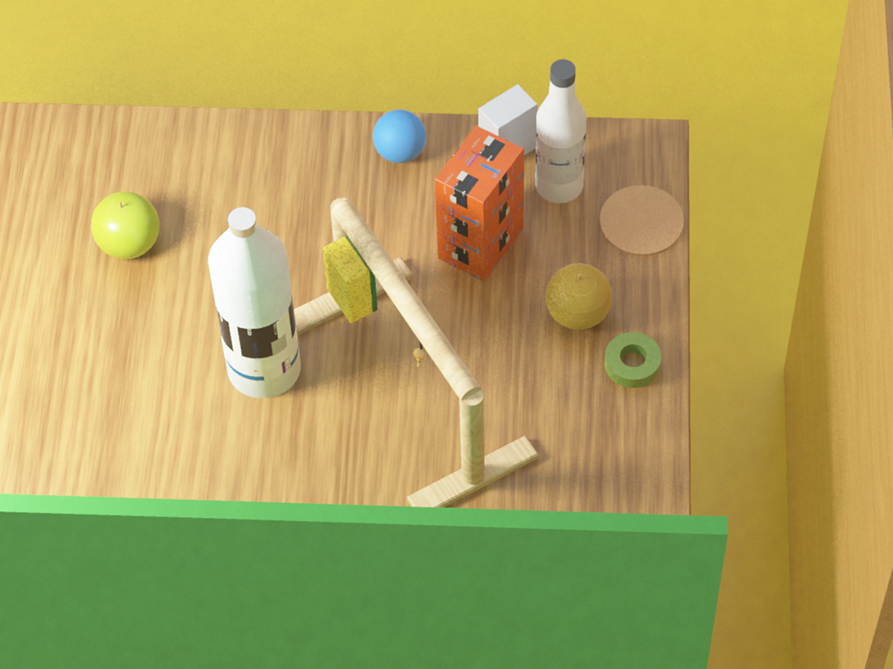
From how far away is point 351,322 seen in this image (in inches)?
119.53

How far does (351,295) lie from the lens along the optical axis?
2.990 m

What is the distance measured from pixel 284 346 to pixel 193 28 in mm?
1288

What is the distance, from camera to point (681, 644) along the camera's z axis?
2.716m

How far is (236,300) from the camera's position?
2889 mm

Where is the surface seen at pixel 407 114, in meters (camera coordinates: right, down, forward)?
(-0.049, -0.273, 3.208)

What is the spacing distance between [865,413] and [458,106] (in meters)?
1.410

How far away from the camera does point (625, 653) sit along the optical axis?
2.739 m

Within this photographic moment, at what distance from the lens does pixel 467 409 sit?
284.0 centimetres

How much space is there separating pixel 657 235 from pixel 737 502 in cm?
63.8

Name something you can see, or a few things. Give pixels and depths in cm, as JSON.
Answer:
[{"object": "box", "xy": [480, 203], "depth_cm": 300.9}, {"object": "bottle", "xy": [254, 307], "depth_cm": 289.9}]

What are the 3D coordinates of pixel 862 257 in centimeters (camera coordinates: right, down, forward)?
(46.2, -8.6, 286.5)

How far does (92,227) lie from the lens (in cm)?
314.2

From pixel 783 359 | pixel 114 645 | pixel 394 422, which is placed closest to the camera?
pixel 114 645

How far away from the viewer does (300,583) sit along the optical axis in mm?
2636

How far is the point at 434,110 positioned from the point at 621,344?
107.5cm

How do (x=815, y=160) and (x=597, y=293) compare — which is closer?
(x=597, y=293)

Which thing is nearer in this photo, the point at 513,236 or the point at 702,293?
the point at 513,236
